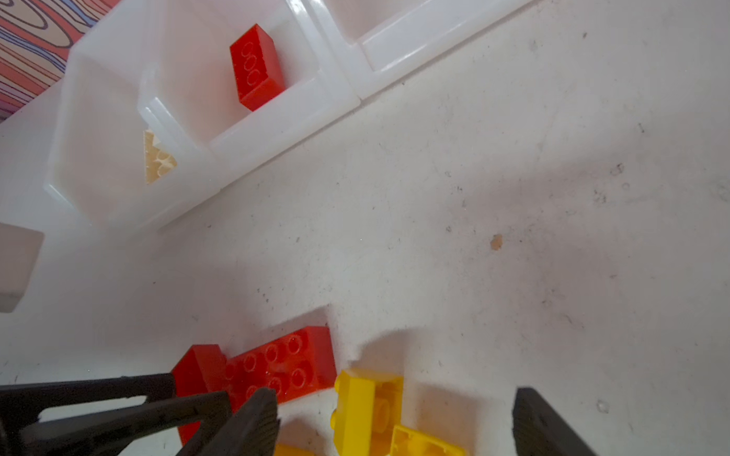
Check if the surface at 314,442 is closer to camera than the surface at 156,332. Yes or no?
Yes.
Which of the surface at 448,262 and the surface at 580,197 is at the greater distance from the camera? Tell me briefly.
The surface at 448,262, it's more distant.
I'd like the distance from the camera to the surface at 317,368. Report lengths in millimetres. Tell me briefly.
I'd say 193 mm.
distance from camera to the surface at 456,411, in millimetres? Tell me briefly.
169 mm from the camera.
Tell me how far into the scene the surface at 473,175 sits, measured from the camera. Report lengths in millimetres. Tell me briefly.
The depth is 192 mm.
